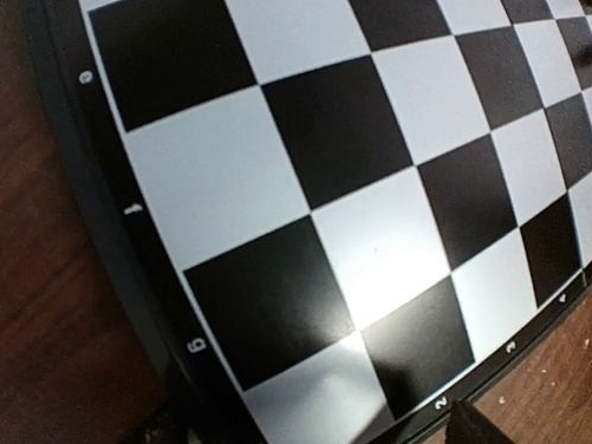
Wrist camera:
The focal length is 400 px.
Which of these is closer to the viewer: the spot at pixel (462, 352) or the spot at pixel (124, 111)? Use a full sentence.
Looking at the spot at pixel (462, 352) and the spot at pixel (124, 111), the camera sits closer to the spot at pixel (124, 111).
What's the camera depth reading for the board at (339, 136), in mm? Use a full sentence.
The depth of the board at (339, 136) is 97mm.
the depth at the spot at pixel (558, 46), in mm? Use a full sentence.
The image puts the spot at pixel (558, 46) at a depth of 126mm.
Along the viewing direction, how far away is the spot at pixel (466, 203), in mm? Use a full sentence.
Along the camera's viewing axis, the spot at pixel (466, 203) is 109mm out.
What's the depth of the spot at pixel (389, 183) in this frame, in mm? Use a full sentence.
As far as I can tell, the spot at pixel (389, 183) is 101mm from the camera.
